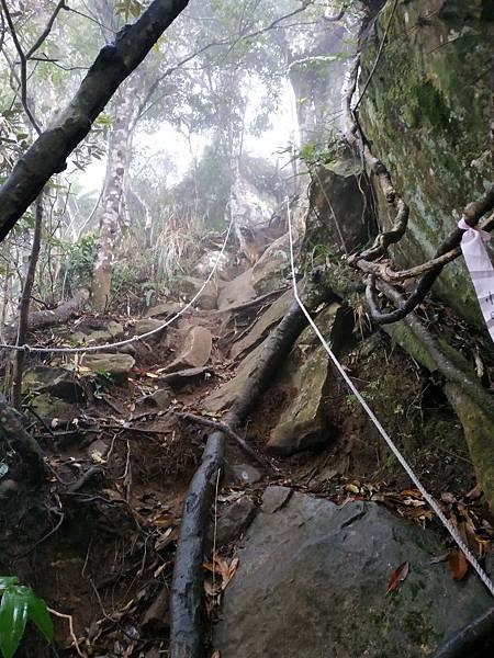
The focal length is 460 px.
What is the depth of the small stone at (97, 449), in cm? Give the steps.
Edges: (97, 439), (97, 462)
Physical span ≈ 16.2 cm
Apparent span = 462 − 439 = 23 px
Depth = focal length × physical span / apparent span = 460 × 16.2 / 23 = 324.0 cm
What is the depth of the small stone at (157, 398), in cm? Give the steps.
Edges: (139, 407), (172, 393)
Physical span ≈ 31.2 cm
Apparent span = √((172 − 139)² + (407 − 393)²) = 36 px
Depth = focal length × physical span / apparent span = 460 × 31.2 / 36 = 398.7 cm
